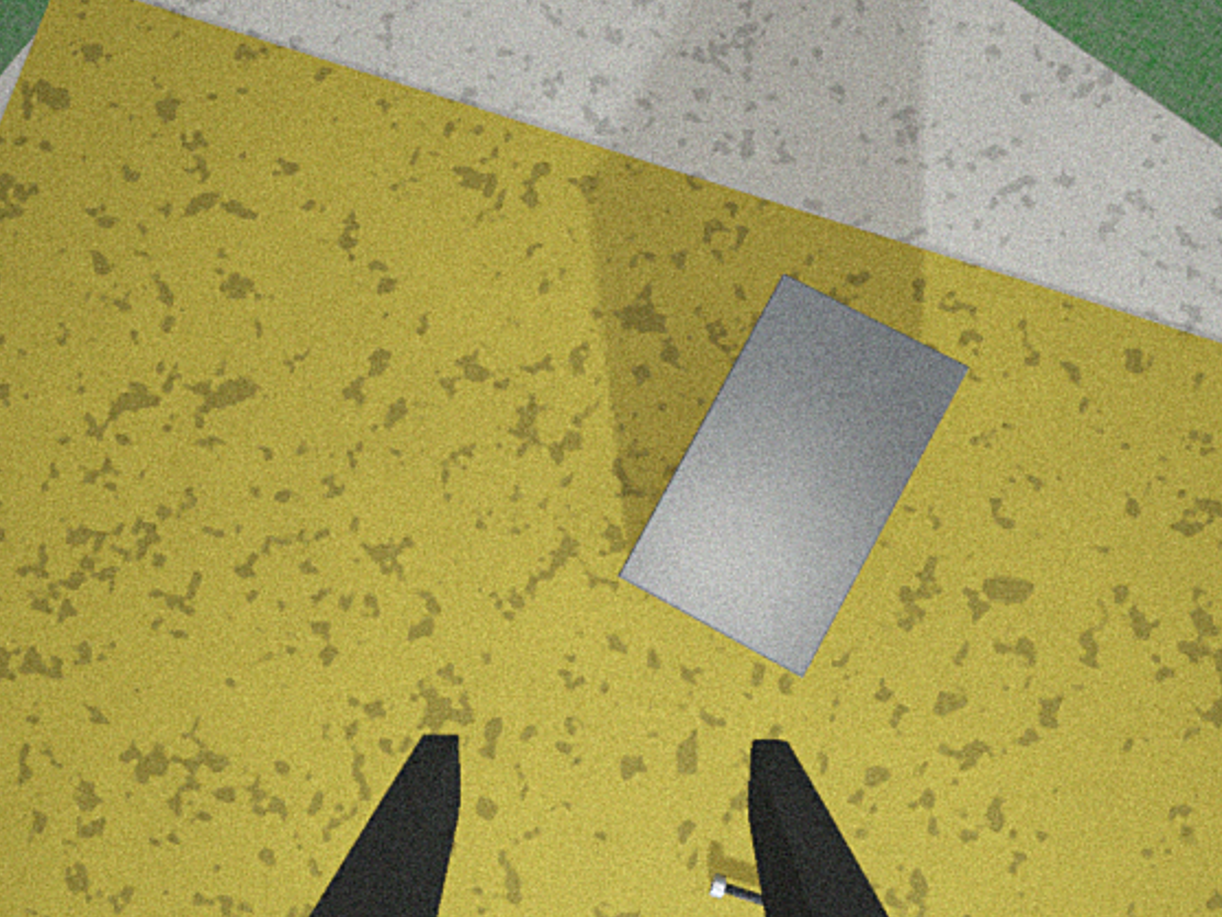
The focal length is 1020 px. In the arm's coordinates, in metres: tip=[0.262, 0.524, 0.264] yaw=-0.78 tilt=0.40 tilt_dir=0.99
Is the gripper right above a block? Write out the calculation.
Block: at (793, 474)
Where the gripper would land: (662, 660)
Gap right in the picture ≈ 0.038 m
Gap up in the picture ≈ 0.058 m
Picture right, in the arm's axes = (cos(yaw), sin(yaw)) = (cos(-0.78), sin(-0.78)) = (0.711, -0.703)
Picture up, in the arm's axes = (-sin(yaw), cos(yaw)) = (0.703, 0.711)
Move = gap right × picture right + gap up × picture up = 0.038 × (0.711, -0.703) + 0.058 × (0.703, 0.711) = (0.068, 0.015) m
Goal = tip + move = (0.262, 0.524) + (0.068, 0.015) = (0.330, 0.539) m
Distance to move = √(0.068² + 0.015²) = 0.070 m
Lined up (within 0.02 m)? 0.070 ≥ 0.02, so no
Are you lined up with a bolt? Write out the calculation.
Bolt: at (733, 889)
Where the gripper would land: (662, 660)
Gap right in the picture ≈ 0.025 m
Gap up in the picture ≈ -0.075 m
Picture right, in the arm's axes = (cos(yaw), sin(yaw)) = (cos(-0.78), sin(-0.78)) = (0.711, -0.703)
Picture up, in the arm's axes = (-sin(yaw), cos(yaw)) = (0.703, 0.711)
Move = gap right × picture right + gap up × picture up = 0.025 × (0.711, -0.703) + (-0.075) × (0.703, 0.711) = (-0.035, -0.071) m
Goal = tip + move = (0.262, 0.524) + (-0.035, -0.071) = (0.227, 0.453) m
Distance to move = √((-0.035)² + (-0.071)²) = 0.079 m
Lined up (within 0.02 m)? 0.079 ≥ 0.02, so no
